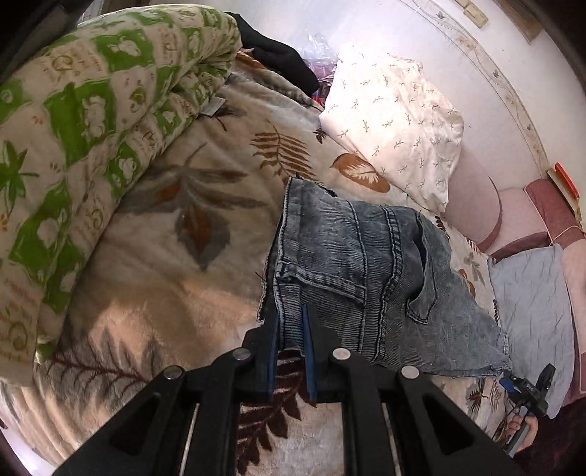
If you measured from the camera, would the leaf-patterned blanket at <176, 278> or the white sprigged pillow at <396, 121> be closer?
Going with the leaf-patterned blanket.
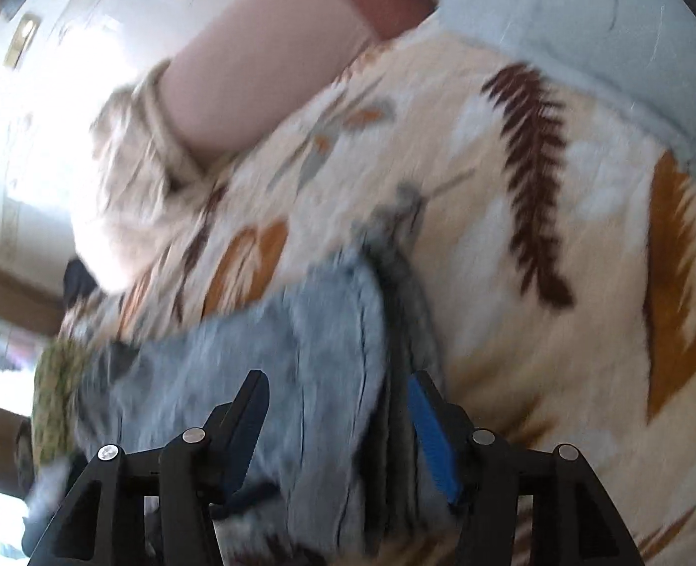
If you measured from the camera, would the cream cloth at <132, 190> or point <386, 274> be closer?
Going with point <386, 274>.
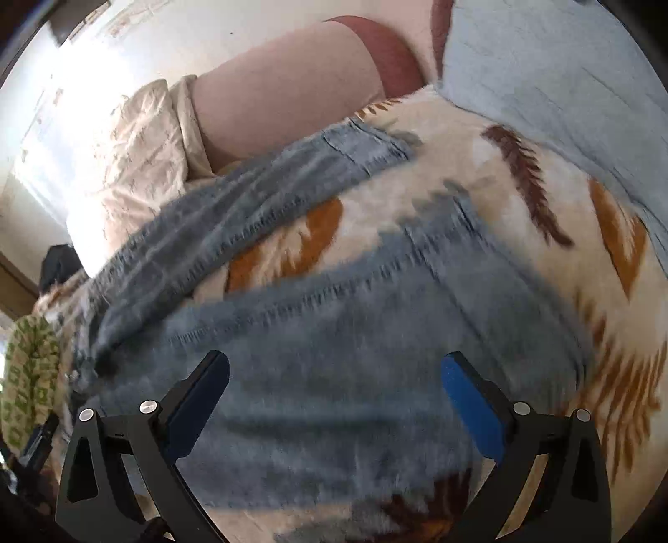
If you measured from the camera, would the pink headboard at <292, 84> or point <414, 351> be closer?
Going with point <414, 351>.
